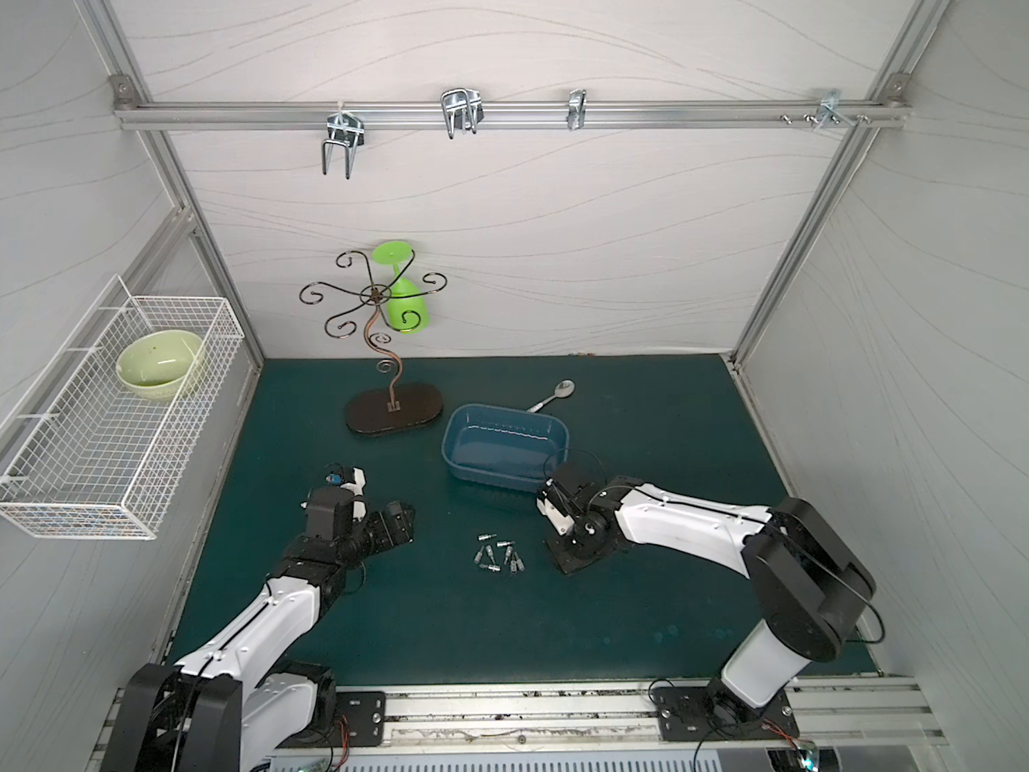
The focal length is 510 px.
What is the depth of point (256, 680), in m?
0.496
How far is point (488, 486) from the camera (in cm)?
100.4
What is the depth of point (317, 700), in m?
0.646
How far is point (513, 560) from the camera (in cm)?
90.7
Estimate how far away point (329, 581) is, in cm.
64.0
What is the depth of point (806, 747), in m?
0.725
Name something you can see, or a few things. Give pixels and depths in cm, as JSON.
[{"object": "metal spoon", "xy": [565, 388], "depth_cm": 116.3}, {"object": "dark metal scroll cup stand", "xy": [374, 415], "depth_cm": 109.3}]
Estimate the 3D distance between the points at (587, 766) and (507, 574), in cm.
29.6
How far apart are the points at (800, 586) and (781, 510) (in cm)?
7.4
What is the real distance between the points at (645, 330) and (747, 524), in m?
0.782
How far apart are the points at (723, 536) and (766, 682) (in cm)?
21.5
